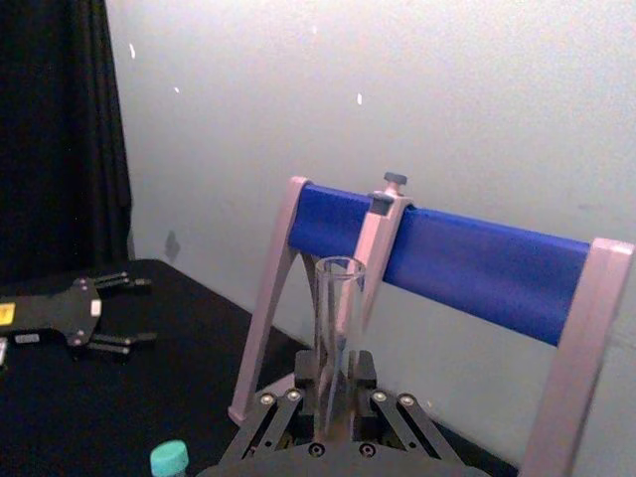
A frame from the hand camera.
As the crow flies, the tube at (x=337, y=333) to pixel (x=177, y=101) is 29 inches.
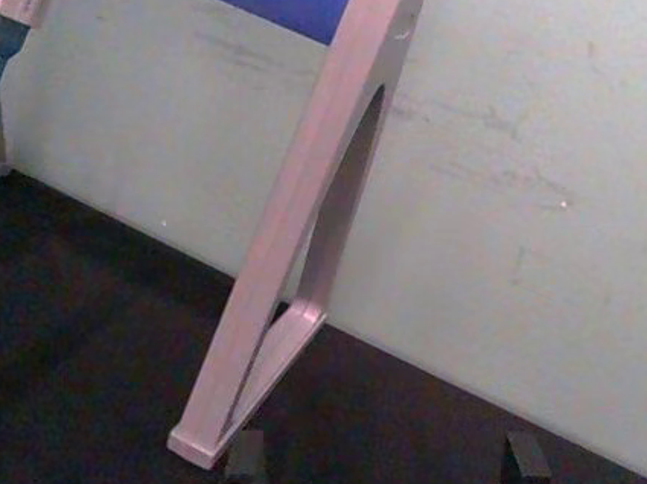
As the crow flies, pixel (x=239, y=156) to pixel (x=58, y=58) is 6 inches.
